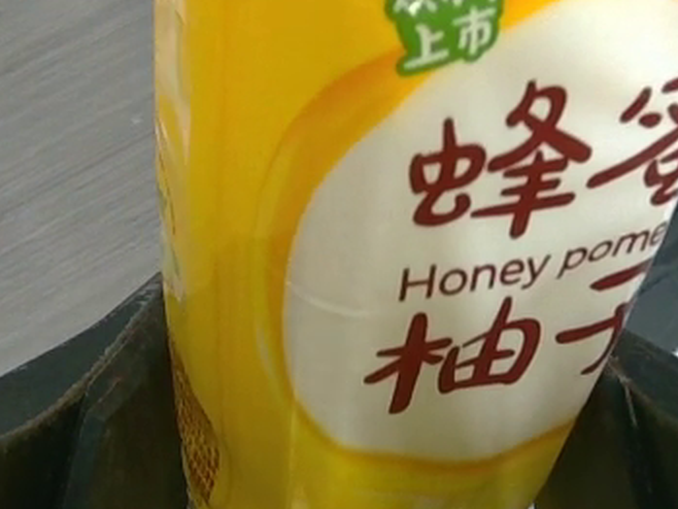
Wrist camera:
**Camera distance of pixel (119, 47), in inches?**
~16.1 in

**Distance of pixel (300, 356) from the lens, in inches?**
~3.0 in

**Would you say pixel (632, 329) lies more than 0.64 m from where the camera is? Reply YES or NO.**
NO

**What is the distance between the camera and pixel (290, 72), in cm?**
~6.0 cm

